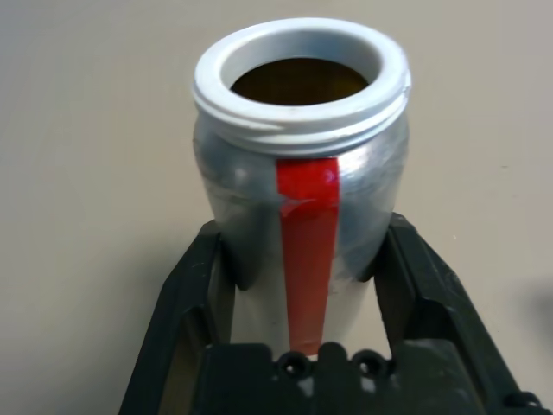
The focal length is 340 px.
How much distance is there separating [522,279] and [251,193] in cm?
15.7

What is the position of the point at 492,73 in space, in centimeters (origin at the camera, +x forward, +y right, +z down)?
(25.1, 16.0, -10.2)

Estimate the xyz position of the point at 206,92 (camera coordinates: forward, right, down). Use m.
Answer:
(0.072, -0.015, -0.025)

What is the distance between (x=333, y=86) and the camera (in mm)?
93

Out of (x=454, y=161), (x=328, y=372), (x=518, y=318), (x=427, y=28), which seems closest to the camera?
(x=328, y=372)

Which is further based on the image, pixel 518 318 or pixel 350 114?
pixel 518 318

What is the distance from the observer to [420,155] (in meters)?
0.222

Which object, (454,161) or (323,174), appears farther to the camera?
(454,161)

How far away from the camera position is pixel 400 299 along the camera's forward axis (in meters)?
0.086

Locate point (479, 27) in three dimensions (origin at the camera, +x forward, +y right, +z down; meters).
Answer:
(0.288, 0.172, -0.156)

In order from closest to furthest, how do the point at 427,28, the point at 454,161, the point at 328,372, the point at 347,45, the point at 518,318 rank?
the point at 328,372 → the point at 347,45 → the point at 518,318 → the point at 454,161 → the point at 427,28

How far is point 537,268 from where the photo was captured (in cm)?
16.3

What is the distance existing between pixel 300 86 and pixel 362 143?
0.112 ft

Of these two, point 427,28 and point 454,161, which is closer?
point 454,161

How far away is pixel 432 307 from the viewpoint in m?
0.077

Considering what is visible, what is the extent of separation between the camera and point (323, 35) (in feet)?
0.276

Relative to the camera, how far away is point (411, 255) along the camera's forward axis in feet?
0.291

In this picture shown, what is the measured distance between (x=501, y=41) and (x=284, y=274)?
0.297 meters

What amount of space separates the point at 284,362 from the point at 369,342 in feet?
0.375

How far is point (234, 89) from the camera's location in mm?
87

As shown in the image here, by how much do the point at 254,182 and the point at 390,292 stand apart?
5.0 cm

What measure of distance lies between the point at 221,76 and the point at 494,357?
0.270ft

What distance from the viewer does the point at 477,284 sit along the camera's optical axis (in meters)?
0.167
